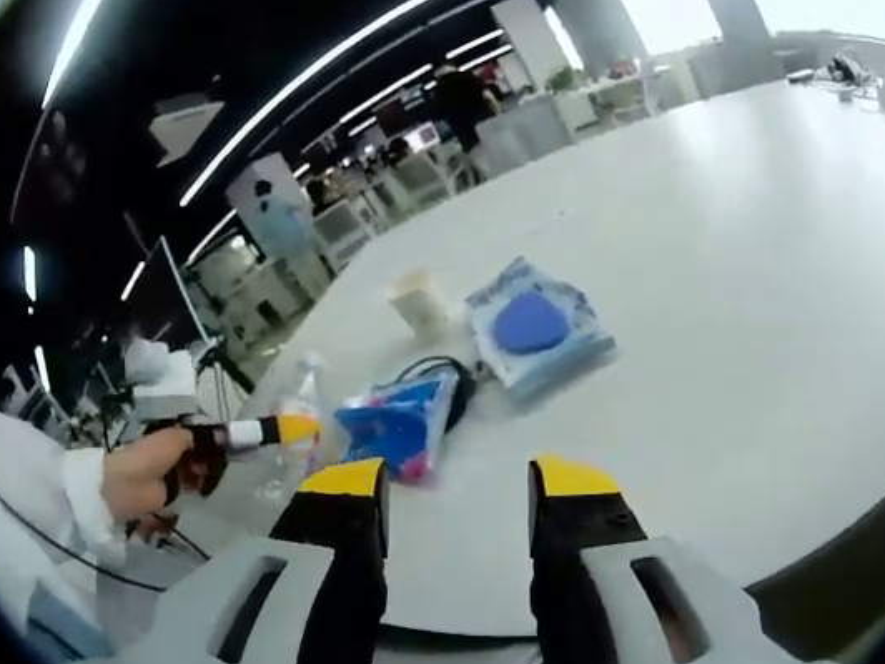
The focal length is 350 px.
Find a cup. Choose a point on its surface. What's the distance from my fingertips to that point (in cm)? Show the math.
Where the fingertips would meet: pixel (481, 446), depth ≈ 12.8 cm
Cup: pixel (418, 298), depth ≈ 43.2 cm
Ahead = object depth - fingertip depth = 43.2 - 12.8 = 30.4 cm
Right of the fingertips ≈ -5.3 cm
Down from the fingertips ≈ -6.0 cm
Total distance = √(ahead² + right² + down²) = √(30.4² + (-5.3)² + (-6.0)²) = 31.4 cm
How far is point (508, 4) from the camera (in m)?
4.272
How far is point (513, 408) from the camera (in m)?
0.306
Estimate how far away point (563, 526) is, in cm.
6.9
